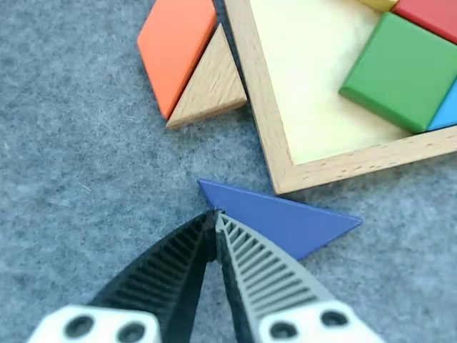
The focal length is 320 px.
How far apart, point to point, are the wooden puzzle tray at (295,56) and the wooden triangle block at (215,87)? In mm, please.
36 millimetres
